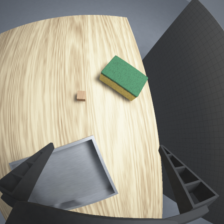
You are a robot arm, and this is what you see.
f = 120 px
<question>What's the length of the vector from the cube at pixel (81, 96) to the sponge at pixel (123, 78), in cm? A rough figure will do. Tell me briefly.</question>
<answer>It's about 11 cm.</answer>
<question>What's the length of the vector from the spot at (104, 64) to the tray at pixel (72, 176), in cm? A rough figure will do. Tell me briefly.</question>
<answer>It's about 31 cm.</answer>
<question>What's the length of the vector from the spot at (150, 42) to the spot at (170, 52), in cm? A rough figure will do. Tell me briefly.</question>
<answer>It's about 95 cm.</answer>
